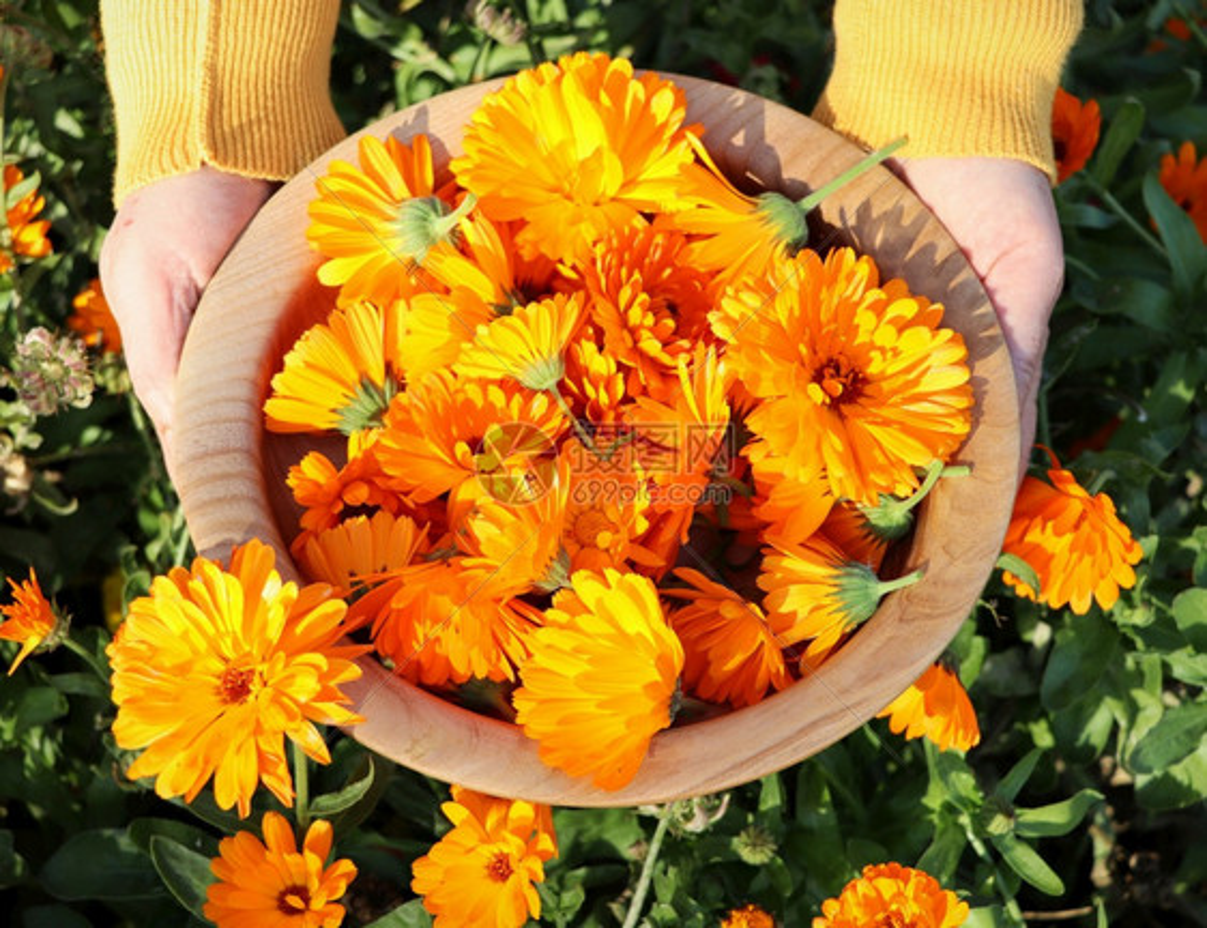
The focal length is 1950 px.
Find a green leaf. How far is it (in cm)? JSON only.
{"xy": [99, 868], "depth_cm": 67.6}
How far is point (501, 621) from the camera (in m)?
0.563
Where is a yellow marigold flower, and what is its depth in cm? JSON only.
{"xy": [228, 677], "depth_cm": 54.6}
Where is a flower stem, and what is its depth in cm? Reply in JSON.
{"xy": [851, 175], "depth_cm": 59.9}
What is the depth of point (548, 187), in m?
0.598
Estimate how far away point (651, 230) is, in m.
0.595
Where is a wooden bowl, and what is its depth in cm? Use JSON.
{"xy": [677, 755], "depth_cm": 55.5}
